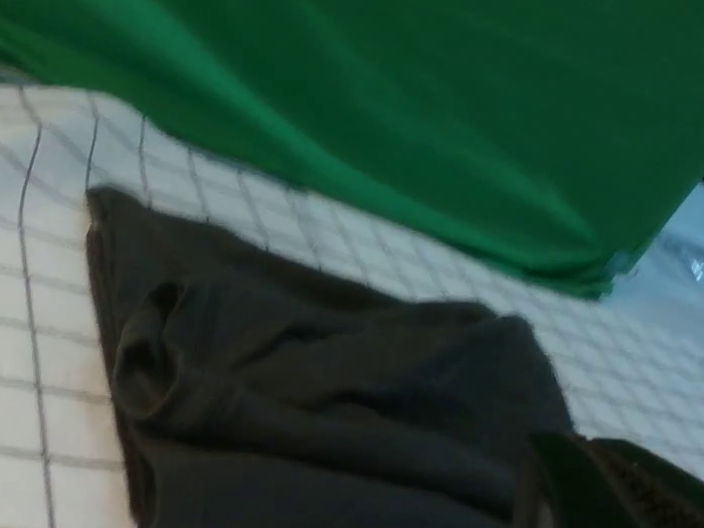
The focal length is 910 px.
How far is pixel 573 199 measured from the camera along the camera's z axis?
875 millimetres

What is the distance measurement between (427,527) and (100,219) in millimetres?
253

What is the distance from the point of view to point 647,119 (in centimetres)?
83.5

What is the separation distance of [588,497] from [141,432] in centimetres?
32.6

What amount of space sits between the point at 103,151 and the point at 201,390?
24.3cm

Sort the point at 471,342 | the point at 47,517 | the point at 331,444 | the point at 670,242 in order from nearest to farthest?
the point at 47,517 < the point at 331,444 < the point at 471,342 < the point at 670,242

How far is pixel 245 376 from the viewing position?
469 millimetres

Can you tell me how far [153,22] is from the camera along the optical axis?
0.642m

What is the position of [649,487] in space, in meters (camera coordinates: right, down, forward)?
(0.032, 0.024, 0.104)

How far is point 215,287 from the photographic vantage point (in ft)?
1.619

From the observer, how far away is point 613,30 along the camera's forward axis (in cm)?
76.7

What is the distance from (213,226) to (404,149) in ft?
0.809

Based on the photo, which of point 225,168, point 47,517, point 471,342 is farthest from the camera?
point 225,168

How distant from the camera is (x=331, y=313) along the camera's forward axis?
22.06 inches

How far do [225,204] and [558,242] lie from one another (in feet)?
1.254

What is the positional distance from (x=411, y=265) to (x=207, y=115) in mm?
210

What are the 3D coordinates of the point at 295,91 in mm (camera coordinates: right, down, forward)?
(-45, -137, 716)

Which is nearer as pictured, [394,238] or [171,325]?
[171,325]

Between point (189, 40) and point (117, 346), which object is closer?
point (117, 346)

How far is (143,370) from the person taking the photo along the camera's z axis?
0.428m

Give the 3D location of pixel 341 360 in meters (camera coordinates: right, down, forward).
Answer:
(-0.006, 0.053, 0.505)

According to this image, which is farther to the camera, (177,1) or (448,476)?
(177,1)

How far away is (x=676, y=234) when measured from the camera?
4.599 feet
